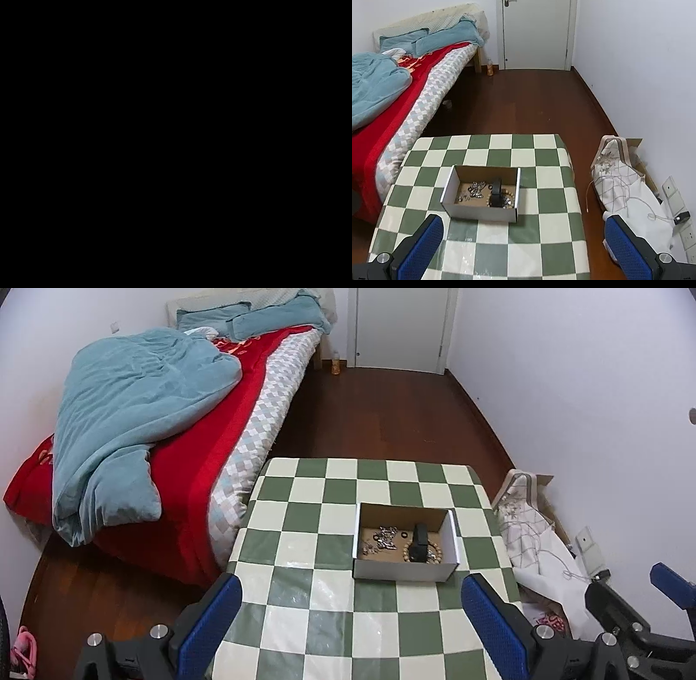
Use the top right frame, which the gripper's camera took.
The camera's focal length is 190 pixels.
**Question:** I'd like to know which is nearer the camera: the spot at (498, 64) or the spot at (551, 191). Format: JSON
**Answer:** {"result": "spot at (551, 191)"}

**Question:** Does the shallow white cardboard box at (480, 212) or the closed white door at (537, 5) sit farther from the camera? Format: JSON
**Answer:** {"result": "closed white door"}

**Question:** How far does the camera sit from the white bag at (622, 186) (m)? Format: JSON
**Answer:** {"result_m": 0.82}

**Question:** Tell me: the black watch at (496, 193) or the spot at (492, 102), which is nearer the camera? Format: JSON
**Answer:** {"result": "black watch at (496, 193)"}

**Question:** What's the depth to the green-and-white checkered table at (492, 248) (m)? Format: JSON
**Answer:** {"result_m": 0.39}

